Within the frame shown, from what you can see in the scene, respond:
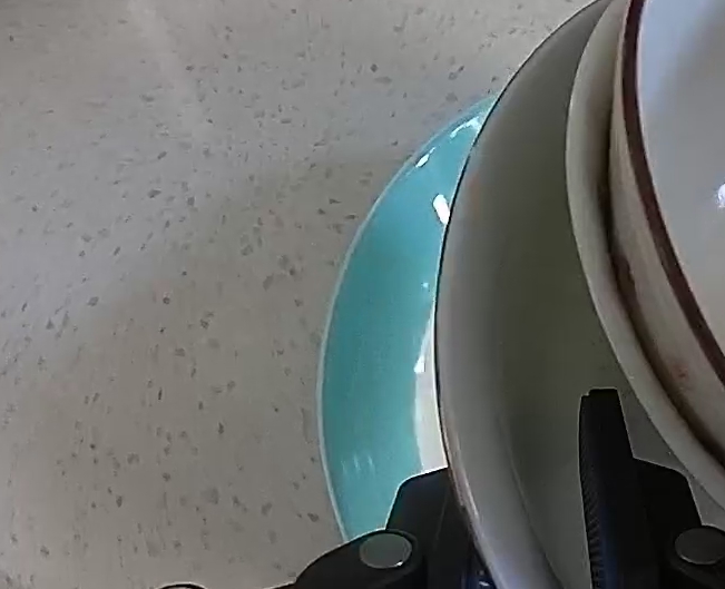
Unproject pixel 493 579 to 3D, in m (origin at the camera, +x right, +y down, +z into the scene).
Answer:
(0.014, 0.034, 0.076)

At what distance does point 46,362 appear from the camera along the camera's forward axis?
0.23 meters

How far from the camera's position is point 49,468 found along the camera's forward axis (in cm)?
22.0

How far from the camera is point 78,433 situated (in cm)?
22.3

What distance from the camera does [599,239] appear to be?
0.273 ft

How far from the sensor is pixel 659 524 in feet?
0.24

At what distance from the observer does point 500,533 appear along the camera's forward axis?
0.08 metres

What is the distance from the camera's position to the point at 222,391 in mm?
226

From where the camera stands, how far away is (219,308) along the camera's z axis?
0.767 ft

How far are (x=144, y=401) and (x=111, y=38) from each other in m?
0.15

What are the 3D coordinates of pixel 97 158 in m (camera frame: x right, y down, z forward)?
(-0.106, -0.050, 0.253)

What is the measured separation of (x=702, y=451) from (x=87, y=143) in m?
0.25
